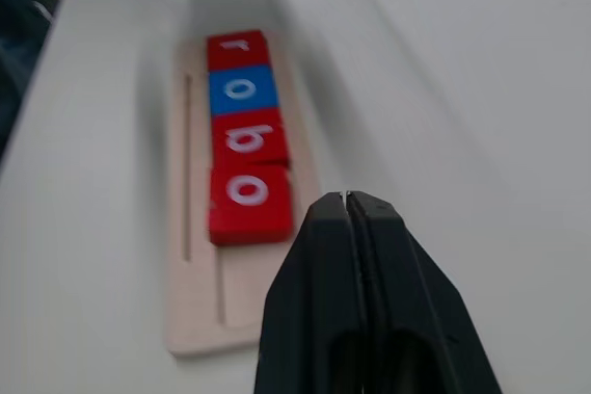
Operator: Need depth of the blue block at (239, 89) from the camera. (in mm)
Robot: Around 194 mm.
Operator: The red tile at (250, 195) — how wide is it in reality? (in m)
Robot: Around 0.031 m across.
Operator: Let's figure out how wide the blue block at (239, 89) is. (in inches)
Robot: I'd put it at 1.2 in.
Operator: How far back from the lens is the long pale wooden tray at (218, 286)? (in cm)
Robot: Maybe 15.2 cm.
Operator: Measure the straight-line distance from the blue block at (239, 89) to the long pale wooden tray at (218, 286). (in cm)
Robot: Looks like 9.2 cm.
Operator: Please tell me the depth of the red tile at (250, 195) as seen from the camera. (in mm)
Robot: Approximately 159 mm.
